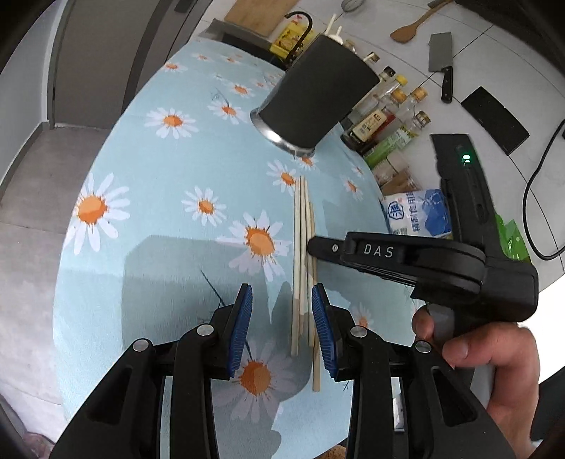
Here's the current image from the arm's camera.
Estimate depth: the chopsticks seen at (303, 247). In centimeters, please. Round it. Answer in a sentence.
In camera coordinates, the chopsticks seen at (303, 247) have a depth of 20 centimetres.
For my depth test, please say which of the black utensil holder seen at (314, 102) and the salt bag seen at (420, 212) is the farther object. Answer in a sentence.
Of the black utensil holder seen at (314, 102) and the salt bag seen at (420, 212), the more distant from the viewpoint is the salt bag.
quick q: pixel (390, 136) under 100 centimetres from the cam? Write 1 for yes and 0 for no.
1
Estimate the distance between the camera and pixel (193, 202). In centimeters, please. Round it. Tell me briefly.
Looking through the camera, pixel (193, 202) is about 16 centimetres away.
